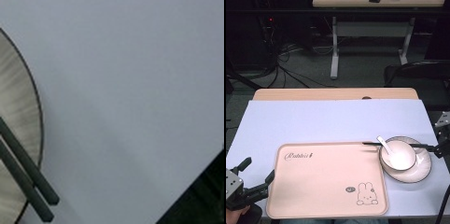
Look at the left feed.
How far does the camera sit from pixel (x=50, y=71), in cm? ~24.8 centimetres
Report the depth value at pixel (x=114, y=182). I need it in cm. ~24.6 centimetres
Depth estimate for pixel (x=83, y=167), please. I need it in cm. ~23.8 centimetres
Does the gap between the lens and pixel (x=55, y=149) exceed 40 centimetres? nope
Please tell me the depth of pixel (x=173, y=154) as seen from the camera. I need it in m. ~0.275 metres
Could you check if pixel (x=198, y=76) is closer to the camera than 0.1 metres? nope
